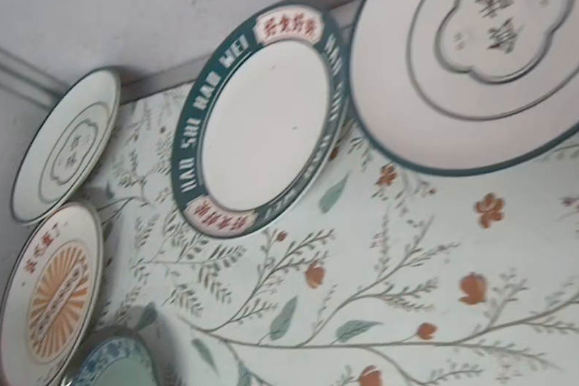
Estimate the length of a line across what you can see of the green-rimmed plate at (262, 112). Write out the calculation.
True size ≈ 17.7 cm
Edge pixels: (203, 233), (316, 8)
Apparent size = √((316 - 203)² + (233 - 8)²) = 252 px
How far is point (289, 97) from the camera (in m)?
0.373
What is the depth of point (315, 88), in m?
0.358
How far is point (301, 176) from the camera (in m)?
0.337
